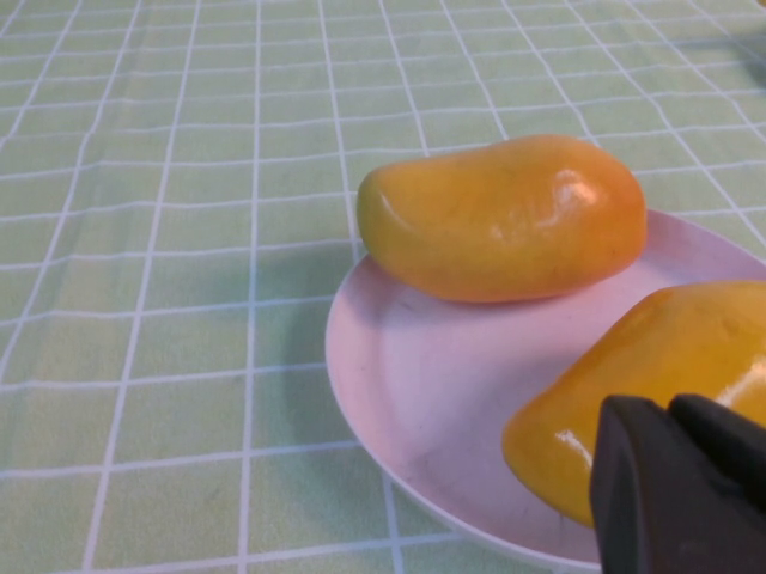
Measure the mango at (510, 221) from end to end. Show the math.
Real span ≈ 11.0 cm
Opposite edges: (367, 250), (643, 195)
Span in pixels = sqrt((643 - 367)^2 + (250 - 195)^2) = 281 px
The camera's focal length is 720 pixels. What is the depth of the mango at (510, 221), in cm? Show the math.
Depth = focal length * real span / span in pixels = 720 * 11.0 / 281 = 28.2 cm
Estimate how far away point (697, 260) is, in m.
0.312
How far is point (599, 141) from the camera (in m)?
0.408
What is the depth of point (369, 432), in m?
0.246
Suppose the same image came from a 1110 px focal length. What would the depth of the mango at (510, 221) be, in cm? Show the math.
Depth = focal length * real span / span in pixels = 1110 * 11.0 / 281 = 43.5 cm
